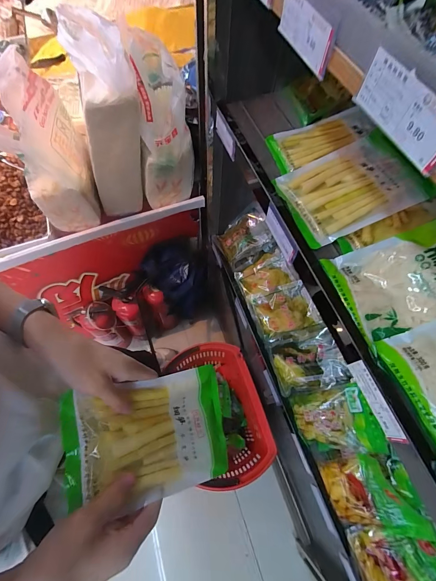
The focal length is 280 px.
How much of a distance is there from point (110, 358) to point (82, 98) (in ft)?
1.79

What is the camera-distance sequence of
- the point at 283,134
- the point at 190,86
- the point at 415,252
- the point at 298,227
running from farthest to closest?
the point at 190,86 > the point at 283,134 > the point at 298,227 > the point at 415,252

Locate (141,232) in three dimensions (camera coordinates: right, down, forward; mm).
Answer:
(-252, -191, 882)

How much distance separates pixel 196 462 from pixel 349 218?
41.8cm

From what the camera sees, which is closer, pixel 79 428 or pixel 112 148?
pixel 79 428

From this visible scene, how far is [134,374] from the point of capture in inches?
12.98

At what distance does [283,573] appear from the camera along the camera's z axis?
1.38m

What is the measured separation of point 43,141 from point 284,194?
0.53 m

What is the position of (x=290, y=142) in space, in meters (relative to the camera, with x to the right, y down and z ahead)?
(0.132, -0.278, 0.539)

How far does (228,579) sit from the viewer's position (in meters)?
1.41

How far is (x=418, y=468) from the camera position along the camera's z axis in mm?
326

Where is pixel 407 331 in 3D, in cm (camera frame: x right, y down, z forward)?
(23.4, 5.0, 37.7)

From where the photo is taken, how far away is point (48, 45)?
3.547 feet

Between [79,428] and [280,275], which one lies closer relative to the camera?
[79,428]

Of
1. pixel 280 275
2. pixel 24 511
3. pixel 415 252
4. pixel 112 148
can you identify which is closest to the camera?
pixel 24 511

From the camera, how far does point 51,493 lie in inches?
12.87

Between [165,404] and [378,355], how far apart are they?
279mm

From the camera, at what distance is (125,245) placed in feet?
3.00

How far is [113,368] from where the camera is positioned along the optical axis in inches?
12.29

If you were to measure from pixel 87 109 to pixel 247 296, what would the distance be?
64.4cm

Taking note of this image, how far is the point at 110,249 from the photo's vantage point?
0.90 meters

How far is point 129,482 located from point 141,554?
187.5 cm
